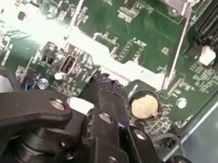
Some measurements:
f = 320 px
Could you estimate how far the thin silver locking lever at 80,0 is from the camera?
19.8 cm.
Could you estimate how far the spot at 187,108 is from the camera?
24.1 cm.
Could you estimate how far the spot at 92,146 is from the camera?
9.5 cm.
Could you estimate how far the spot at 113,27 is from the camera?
20.9 cm.
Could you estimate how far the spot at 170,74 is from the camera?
22.4 cm.
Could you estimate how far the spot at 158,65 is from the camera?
22.3 cm.
